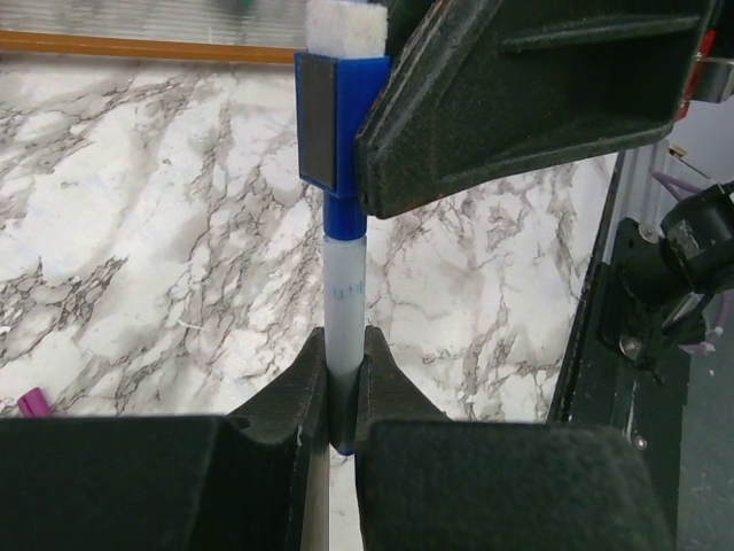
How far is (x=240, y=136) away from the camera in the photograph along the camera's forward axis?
0.442 meters

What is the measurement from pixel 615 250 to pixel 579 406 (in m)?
0.212

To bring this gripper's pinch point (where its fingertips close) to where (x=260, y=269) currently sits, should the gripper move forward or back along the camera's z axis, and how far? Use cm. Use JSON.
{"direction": "forward", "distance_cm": 23.5}

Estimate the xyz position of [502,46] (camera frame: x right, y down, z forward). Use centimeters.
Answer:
(2.3, -4.1, 7.7)

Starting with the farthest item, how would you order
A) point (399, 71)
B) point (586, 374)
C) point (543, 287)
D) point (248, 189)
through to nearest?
point (543, 287), point (586, 374), point (248, 189), point (399, 71)

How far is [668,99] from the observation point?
100mm

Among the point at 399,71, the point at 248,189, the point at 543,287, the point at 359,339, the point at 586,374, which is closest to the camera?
the point at 399,71

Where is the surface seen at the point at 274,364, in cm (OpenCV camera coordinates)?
(-7.5, 6.5, 35.1)

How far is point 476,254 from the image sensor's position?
18.46 inches

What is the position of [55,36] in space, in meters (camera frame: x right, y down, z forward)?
(-0.282, -0.219, 0.398)

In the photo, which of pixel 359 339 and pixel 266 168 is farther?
pixel 266 168

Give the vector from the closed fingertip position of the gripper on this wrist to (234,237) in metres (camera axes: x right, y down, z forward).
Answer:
(-0.112, -0.057, 0.241)

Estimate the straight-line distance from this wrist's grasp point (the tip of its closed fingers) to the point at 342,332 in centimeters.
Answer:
4.9

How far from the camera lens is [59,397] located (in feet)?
0.969

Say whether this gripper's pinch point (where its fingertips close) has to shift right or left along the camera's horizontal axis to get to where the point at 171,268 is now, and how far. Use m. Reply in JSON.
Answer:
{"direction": "left", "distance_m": 0.153}

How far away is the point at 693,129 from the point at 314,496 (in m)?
0.803

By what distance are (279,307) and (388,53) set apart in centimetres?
30.5

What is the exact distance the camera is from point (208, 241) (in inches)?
14.98

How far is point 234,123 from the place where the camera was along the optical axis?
1.468 ft

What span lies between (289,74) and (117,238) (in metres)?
0.271

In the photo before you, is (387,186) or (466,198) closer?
(387,186)

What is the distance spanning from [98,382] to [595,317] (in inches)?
18.27

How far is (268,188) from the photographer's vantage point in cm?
42.4

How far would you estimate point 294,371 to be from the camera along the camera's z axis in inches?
4.07

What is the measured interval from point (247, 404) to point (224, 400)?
26.3 cm

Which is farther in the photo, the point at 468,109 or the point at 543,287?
the point at 543,287

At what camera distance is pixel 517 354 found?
42.9cm
